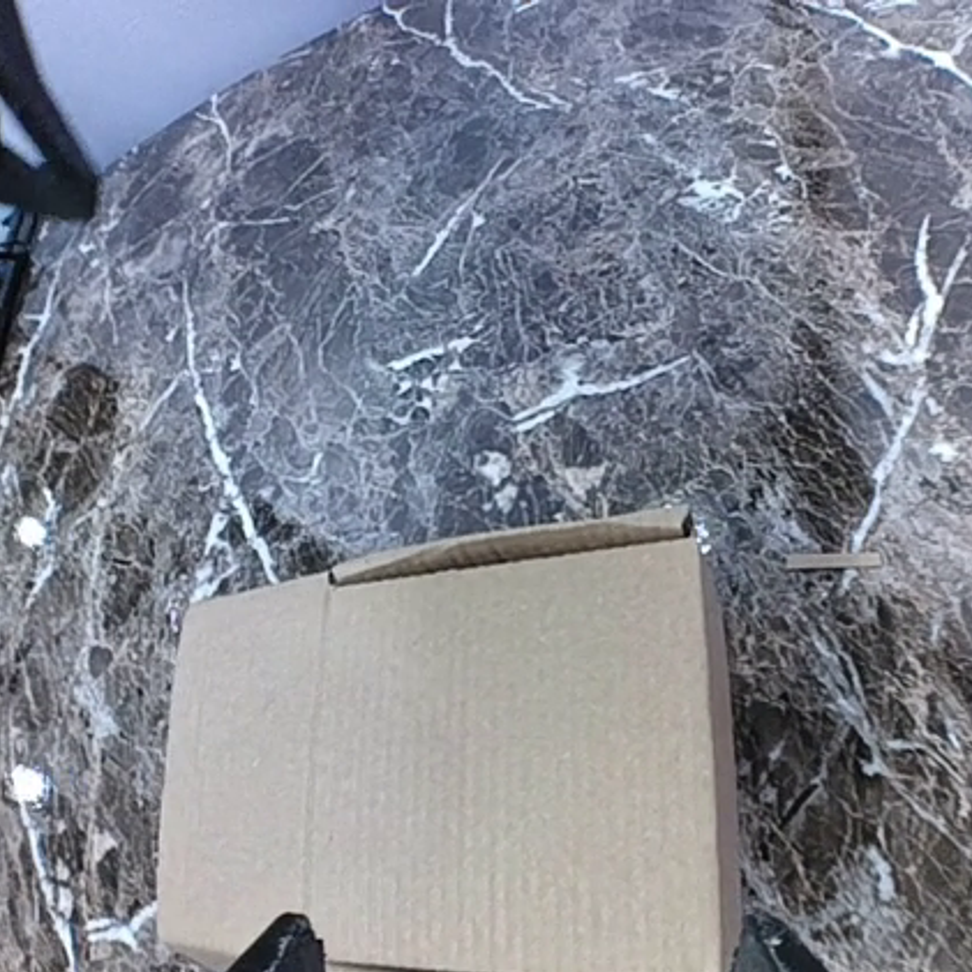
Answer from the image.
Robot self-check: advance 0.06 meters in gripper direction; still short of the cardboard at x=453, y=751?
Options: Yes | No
Yes
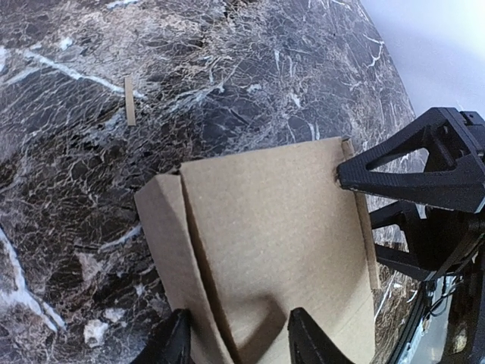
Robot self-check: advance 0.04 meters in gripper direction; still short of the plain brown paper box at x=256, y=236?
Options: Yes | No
No
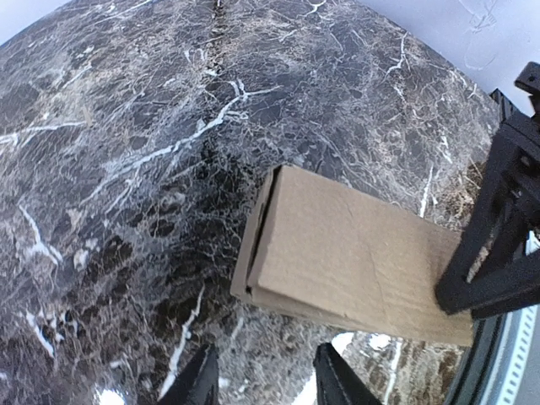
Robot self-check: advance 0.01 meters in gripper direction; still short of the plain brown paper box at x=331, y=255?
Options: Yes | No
Yes
